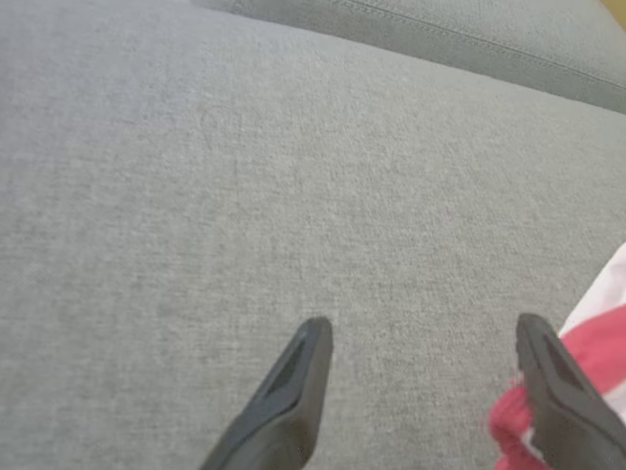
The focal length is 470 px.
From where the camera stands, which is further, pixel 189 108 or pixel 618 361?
pixel 189 108

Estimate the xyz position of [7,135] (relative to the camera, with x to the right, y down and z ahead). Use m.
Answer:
(-0.098, -0.032, 0.180)

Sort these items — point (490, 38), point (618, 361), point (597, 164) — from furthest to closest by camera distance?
point (490, 38), point (597, 164), point (618, 361)

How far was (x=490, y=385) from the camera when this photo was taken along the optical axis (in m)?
0.14

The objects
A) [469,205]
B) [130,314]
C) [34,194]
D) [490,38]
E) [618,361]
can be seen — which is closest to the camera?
[618,361]

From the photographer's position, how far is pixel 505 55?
0.48 meters

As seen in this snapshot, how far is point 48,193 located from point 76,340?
5.5cm

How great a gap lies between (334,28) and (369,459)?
0.42 m

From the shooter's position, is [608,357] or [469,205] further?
[469,205]

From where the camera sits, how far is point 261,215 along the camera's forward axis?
171 millimetres

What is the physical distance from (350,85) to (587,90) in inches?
15.47

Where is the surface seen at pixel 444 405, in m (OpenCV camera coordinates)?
(0.038, 0.050, 0.130)

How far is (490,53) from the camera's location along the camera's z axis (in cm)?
47.4

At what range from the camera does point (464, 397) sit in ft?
0.44

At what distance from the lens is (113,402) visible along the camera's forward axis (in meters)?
0.12

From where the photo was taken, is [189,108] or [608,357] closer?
[608,357]

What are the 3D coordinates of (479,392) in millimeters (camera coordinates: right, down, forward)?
(51, 49, 135)

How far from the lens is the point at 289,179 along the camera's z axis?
187 millimetres

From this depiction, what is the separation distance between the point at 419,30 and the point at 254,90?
297mm

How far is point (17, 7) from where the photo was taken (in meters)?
0.24

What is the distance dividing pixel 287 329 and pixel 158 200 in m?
0.06

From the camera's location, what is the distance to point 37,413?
118mm
